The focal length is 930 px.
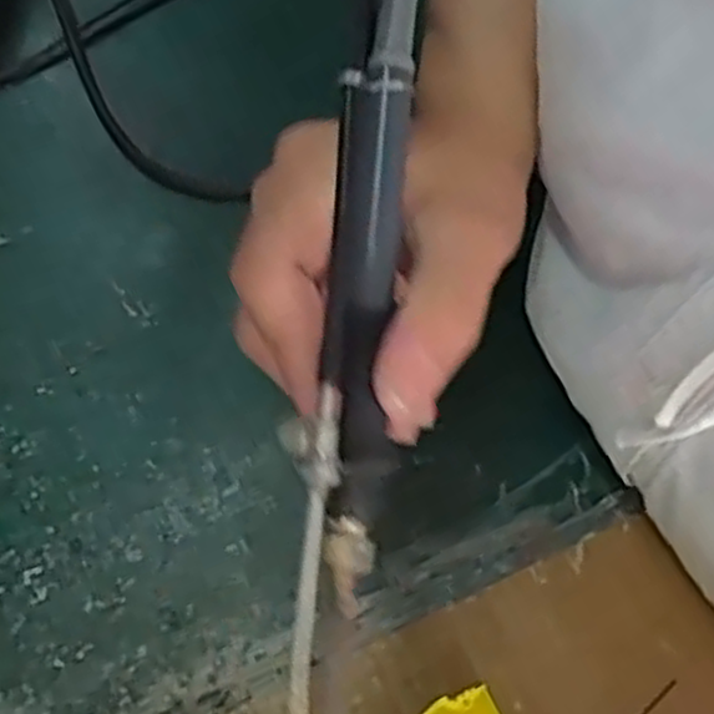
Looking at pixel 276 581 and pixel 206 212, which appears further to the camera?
pixel 206 212

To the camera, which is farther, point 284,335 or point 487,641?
point 487,641

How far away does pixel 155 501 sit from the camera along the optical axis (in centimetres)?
32.4

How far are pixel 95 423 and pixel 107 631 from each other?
2.80 inches

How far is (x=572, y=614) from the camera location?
30.2 cm

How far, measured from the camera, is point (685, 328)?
0.783 feet

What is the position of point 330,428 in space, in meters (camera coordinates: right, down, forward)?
(-0.006, 0.016, 0.222)

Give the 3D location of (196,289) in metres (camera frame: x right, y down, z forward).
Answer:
(-0.060, -0.026, 0.349)

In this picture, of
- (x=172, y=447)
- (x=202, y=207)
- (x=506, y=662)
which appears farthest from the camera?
(x=202, y=207)

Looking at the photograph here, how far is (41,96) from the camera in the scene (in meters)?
0.38

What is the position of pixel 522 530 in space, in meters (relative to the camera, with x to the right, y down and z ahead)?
(0.056, 0.058, 0.319)

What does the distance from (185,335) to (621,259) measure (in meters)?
0.16

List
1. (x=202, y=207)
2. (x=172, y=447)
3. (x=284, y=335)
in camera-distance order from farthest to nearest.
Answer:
(x=202, y=207) > (x=172, y=447) > (x=284, y=335)

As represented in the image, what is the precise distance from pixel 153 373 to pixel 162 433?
23mm

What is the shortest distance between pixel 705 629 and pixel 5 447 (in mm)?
242

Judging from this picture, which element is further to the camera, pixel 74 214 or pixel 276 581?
pixel 74 214

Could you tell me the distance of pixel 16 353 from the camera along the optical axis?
34.2 centimetres

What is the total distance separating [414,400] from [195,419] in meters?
0.13

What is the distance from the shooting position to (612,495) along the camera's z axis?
12.58 inches

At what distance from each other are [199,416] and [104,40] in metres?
0.18

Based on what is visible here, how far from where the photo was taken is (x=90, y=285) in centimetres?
35.4

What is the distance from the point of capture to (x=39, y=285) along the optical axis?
35.4 cm

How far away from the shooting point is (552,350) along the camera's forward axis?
0.991 ft
